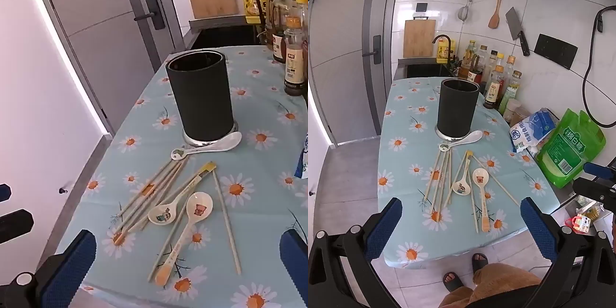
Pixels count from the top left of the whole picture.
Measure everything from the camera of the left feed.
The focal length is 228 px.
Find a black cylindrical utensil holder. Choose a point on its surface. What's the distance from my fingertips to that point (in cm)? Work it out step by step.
Where the fingertips would meet: at (187, 232), depth ≈ 12.9 cm
Black cylindrical utensil holder: at (202, 97), depth ≈ 37.1 cm
Forward = object depth - fingertip depth = 37.1 - 12.9 = 24.2 cm
Right of the fingertips ≈ 2.8 cm
Down from the fingertips ≈ -15.9 cm
Straight-line distance = √(forward² + right² + down²) = √(24.2² + 2.8² + (-15.9)²) = 29.1 cm
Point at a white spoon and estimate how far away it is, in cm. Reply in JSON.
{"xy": [209, 147], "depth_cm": 43.5}
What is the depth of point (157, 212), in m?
0.369
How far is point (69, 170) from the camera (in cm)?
169.1
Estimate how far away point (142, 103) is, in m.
0.633
